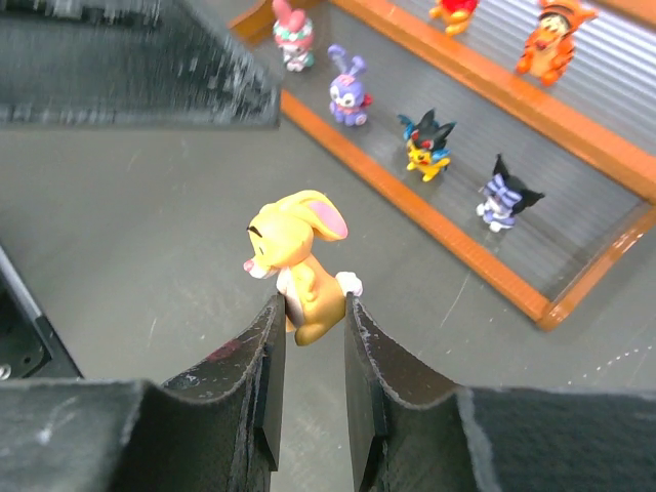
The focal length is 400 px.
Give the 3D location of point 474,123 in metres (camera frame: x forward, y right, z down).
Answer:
(0.442, 0.162, -0.139)

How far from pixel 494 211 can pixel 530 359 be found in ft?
0.425

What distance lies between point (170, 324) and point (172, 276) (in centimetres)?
4.9

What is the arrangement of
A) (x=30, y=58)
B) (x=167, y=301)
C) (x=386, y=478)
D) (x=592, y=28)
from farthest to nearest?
(x=167, y=301)
(x=592, y=28)
(x=30, y=58)
(x=386, y=478)

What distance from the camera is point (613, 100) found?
255 mm

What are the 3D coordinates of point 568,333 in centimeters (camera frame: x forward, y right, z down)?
(34.3, 20.7, 7.3)

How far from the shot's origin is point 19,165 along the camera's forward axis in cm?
47.7

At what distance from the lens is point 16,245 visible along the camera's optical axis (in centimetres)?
42.8

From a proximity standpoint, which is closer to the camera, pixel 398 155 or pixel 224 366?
pixel 224 366

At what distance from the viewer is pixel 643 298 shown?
350 mm

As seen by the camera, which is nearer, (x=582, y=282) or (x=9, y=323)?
(x=582, y=282)

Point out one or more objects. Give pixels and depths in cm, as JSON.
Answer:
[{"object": "yellow rabbit toy", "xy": [297, 272], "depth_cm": 13.5}]

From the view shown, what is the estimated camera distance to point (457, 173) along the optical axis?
0.416m

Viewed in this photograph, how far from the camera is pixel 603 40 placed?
280 mm

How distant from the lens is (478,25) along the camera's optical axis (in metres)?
0.289

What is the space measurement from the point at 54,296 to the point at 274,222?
0.371m

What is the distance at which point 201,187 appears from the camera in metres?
0.440

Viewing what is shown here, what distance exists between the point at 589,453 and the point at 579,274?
386mm
